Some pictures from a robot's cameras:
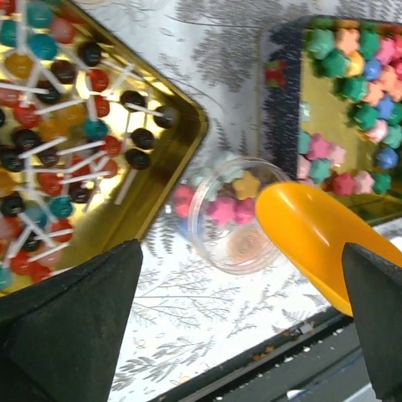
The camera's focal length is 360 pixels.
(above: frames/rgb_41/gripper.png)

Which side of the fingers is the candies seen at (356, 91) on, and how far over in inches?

4.1 inches right

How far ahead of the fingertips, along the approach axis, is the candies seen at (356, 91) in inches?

around 8.0 inches

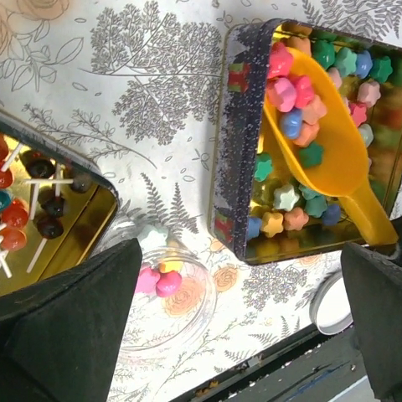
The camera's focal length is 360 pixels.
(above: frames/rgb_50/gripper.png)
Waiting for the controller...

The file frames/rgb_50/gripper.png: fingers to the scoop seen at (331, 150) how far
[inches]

around 6.8 inches

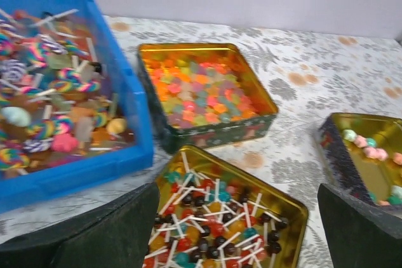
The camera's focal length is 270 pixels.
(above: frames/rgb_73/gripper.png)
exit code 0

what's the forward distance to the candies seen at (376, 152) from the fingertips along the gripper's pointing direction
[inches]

around 9.1 inches

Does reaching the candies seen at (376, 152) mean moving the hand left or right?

right

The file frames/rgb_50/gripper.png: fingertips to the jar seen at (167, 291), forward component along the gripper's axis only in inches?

around 1.9 inches

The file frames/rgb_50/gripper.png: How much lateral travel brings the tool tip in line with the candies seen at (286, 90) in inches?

1.2 inches right

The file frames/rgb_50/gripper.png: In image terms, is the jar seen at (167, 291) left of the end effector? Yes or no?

yes

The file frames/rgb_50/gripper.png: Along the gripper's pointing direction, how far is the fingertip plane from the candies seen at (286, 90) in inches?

around 5.3 inches

